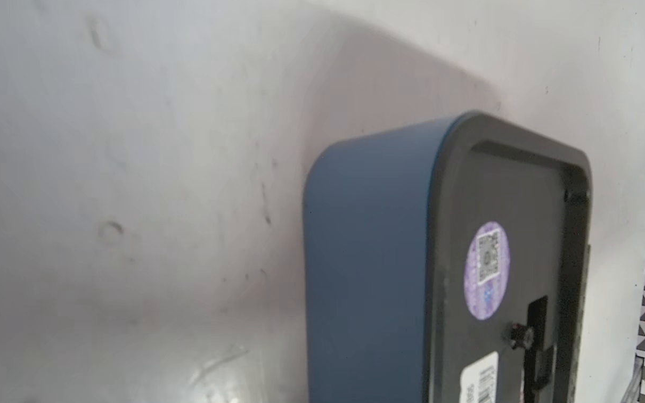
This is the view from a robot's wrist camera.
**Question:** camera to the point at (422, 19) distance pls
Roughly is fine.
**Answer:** The point at (422, 19) sits about 12 cm away.

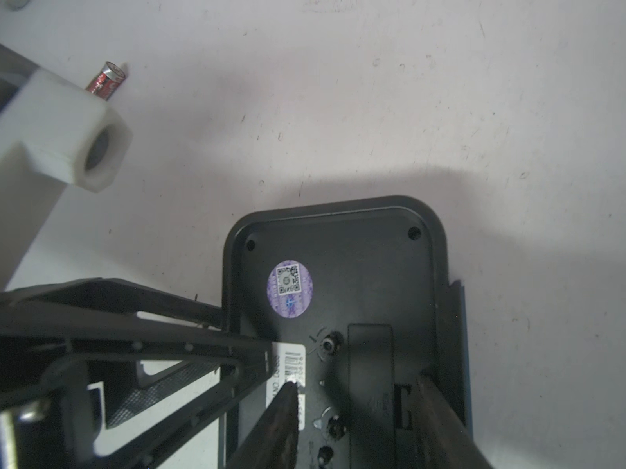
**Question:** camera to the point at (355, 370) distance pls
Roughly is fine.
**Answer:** The point at (355, 370) sits about 11 cm away.

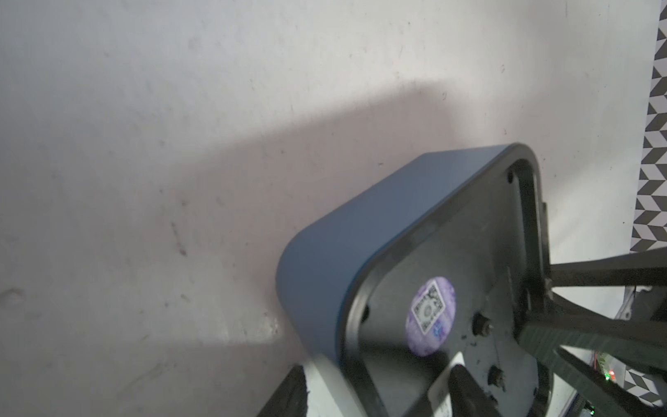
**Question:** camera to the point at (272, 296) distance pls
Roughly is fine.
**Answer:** The point at (272, 296) sits about 9 cm away.

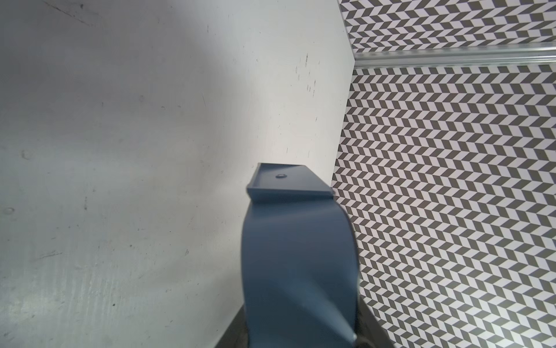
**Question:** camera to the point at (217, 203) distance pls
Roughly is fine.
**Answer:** The point at (217, 203) sits about 27 cm away.

